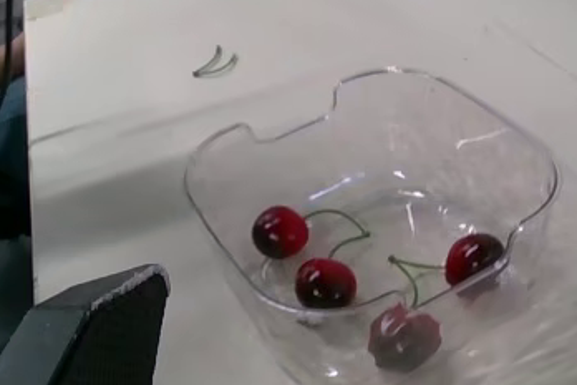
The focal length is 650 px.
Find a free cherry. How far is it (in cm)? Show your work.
Pixel: (279, 231)
Edge pixels: (252, 232), (307, 232)
Size in the image = 307 - 252 = 55 px
True size: about 3.1 cm
Depth = focal length * true size / size in the image = 650 * 3.1 / 55 = 36.6 cm
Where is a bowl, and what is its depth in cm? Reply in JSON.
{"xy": [412, 163], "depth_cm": 41.0}
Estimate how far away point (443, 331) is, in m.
0.314
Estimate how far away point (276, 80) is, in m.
0.524
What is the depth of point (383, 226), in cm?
38.0
